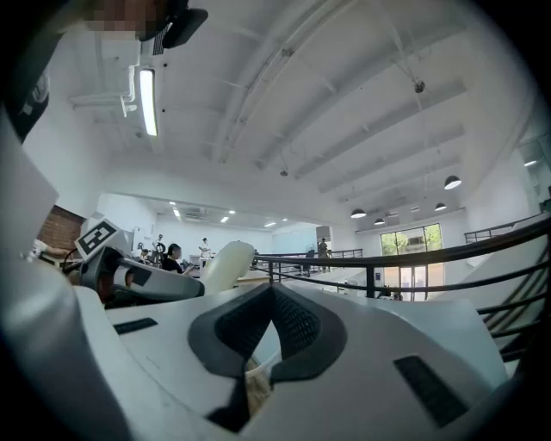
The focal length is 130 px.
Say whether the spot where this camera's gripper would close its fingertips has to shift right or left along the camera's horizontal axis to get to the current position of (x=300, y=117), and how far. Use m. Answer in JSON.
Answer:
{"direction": "right", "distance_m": 0.571}

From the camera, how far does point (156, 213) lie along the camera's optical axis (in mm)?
5858

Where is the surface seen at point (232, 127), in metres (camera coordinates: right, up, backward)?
(-0.980, 2.085, -2.576)

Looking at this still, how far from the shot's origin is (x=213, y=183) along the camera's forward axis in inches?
147.31

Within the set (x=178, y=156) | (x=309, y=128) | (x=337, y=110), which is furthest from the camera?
(x=178, y=156)

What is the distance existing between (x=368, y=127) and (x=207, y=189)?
479.0 cm

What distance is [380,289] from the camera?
72.9cm

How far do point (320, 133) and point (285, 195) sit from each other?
2545 mm

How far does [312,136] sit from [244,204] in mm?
2887

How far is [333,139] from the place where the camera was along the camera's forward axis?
3087 millimetres

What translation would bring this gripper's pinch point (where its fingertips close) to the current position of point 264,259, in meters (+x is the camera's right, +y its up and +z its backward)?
(-0.167, -0.635, -1.974)

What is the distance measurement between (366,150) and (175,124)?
530.6cm

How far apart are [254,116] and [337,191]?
4537 mm

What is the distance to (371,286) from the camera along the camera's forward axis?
78.2cm

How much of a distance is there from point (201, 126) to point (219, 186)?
1.81 metres

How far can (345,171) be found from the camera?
4399mm

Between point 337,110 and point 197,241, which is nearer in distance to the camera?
point 337,110

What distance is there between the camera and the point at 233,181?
4.03 m

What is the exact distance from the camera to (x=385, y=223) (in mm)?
5369

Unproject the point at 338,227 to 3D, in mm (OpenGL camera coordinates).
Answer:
(3129, -483, -6022)

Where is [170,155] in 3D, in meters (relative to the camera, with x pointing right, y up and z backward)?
(-3.399, 2.023, -3.279)

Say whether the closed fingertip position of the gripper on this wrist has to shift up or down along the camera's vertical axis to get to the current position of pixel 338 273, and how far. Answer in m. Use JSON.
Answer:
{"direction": "down", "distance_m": 2.490}

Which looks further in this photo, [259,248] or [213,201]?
[259,248]

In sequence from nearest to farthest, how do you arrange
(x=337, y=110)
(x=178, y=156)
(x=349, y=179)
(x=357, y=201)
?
(x=337, y=110), (x=178, y=156), (x=349, y=179), (x=357, y=201)

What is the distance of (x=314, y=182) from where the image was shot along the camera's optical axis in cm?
532.5

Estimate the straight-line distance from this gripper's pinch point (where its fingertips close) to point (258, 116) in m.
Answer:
3.33

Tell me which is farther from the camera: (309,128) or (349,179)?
(349,179)
